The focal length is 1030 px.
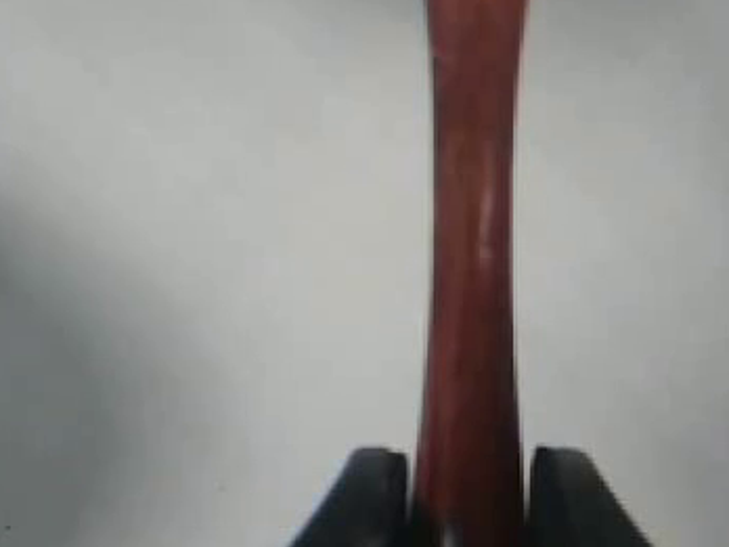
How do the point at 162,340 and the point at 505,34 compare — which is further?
the point at 162,340

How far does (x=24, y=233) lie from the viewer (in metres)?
0.22

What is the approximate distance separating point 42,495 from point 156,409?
1.31 inches

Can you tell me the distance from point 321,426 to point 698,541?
0.428 feet

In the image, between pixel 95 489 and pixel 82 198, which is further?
pixel 95 489

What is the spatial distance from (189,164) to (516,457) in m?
0.14

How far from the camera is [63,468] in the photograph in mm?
252

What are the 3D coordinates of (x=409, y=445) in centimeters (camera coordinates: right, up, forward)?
(1.2, -4.5, 27.1)

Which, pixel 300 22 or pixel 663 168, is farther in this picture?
pixel 663 168

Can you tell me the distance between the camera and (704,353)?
277 millimetres

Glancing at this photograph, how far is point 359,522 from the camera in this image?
97 millimetres

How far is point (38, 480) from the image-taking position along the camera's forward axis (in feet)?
0.82

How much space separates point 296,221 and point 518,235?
54 mm

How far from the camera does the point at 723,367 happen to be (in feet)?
0.92

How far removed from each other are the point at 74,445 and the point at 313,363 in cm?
5.7

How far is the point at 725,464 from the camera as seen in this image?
0.978ft

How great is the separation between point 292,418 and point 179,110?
83 mm

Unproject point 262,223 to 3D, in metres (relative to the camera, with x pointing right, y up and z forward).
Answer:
(-0.022, 0.011, 0.233)

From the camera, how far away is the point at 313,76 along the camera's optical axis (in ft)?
0.72

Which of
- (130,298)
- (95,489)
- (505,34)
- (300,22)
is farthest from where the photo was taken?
(95,489)

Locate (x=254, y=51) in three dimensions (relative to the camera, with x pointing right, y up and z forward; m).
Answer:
(-0.022, 0.046, 0.215)

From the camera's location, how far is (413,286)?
0.25 meters

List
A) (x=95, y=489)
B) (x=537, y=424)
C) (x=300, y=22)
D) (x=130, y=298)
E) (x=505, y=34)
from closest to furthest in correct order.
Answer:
(x=505, y=34) → (x=300, y=22) → (x=130, y=298) → (x=95, y=489) → (x=537, y=424)
